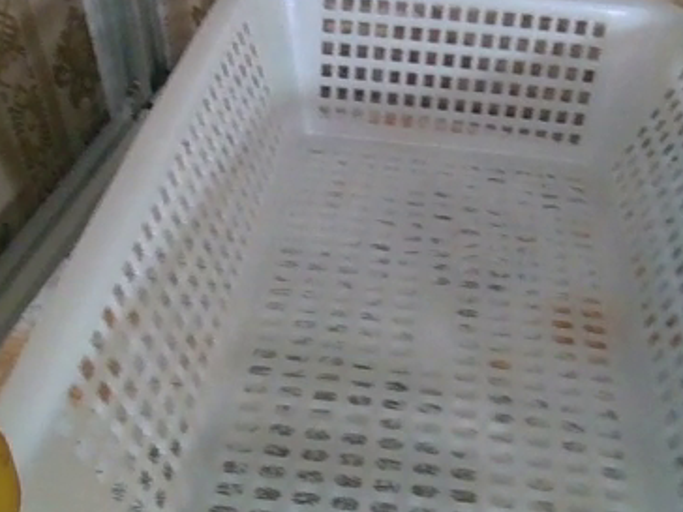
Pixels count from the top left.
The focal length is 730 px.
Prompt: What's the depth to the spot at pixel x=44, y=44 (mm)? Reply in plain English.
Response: Around 458 mm.

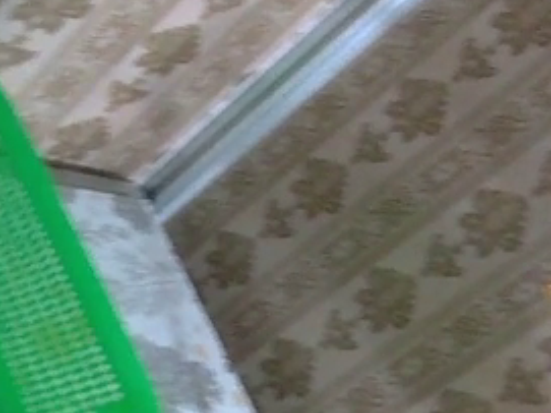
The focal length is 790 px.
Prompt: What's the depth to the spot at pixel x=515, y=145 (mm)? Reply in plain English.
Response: Around 739 mm.

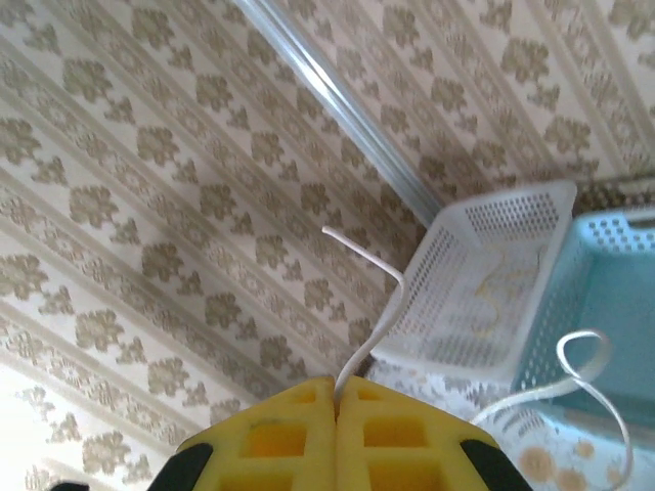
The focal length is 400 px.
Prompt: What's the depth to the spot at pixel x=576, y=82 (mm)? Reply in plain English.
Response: Around 525 mm.

